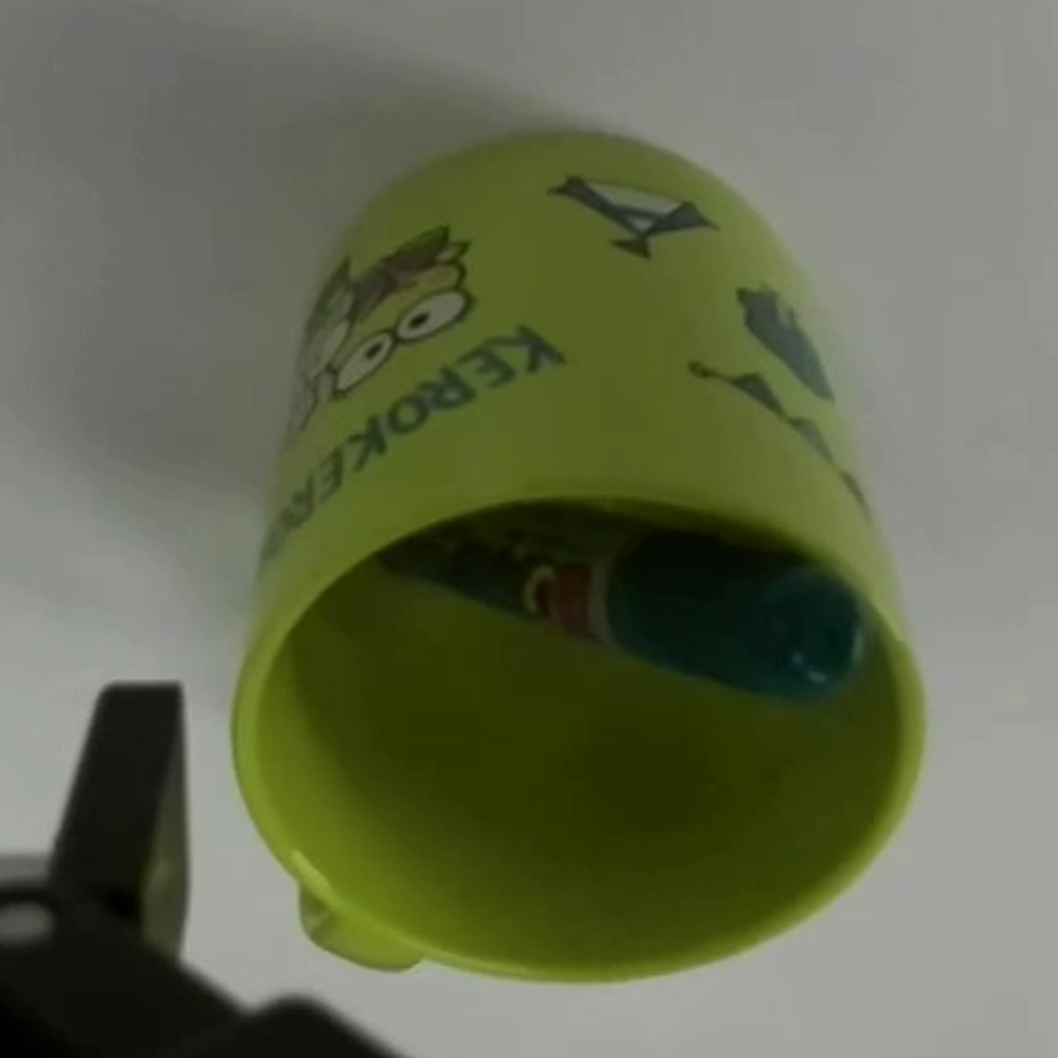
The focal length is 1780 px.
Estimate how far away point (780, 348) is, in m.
0.23
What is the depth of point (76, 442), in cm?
31.1
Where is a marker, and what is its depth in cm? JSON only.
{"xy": [731, 615], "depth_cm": 19.8}
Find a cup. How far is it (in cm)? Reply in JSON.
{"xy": [586, 365], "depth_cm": 21.3}
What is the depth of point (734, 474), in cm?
19.8
